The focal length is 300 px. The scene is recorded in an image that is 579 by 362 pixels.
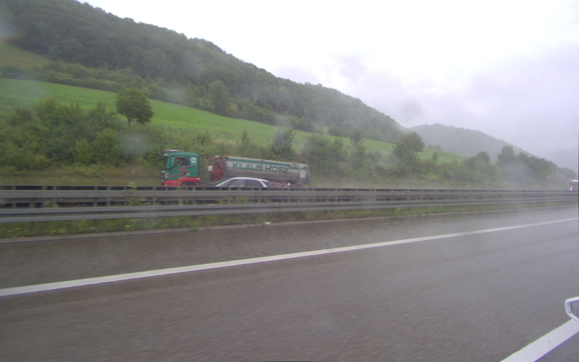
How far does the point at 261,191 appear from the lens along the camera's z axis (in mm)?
10525

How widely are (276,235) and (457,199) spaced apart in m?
11.7

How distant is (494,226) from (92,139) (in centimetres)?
3215

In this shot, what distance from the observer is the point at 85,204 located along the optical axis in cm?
784

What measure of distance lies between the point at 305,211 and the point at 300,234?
36.1 inches

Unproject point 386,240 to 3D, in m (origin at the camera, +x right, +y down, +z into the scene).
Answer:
(2.50, 1.45, 7.79)

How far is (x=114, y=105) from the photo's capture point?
34.4 metres

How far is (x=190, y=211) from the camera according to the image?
359 inches

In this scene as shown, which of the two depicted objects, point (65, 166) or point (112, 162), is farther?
point (112, 162)

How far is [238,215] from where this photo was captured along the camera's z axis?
10.3m

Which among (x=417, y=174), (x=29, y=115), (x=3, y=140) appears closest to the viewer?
(x=3, y=140)

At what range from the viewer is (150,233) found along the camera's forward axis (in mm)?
8528

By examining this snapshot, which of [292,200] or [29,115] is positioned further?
[29,115]

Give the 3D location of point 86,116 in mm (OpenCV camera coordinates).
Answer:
(-21055, -6570, 30471)

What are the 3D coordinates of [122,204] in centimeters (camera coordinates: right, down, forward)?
(-494, 59, 865)

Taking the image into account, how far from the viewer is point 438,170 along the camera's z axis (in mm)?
57822

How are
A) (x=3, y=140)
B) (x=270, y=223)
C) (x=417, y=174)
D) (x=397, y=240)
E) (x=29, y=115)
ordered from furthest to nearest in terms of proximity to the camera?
1. (x=417, y=174)
2. (x=29, y=115)
3. (x=3, y=140)
4. (x=270, y=223)
5. (x=397, y=240)

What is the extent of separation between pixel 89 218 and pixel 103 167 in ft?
76.4

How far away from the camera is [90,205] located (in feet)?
25.7

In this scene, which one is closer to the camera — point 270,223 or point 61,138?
point 270,223

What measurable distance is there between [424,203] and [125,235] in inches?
527

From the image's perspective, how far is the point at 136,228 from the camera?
841 cm

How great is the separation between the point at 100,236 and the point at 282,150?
32.8m
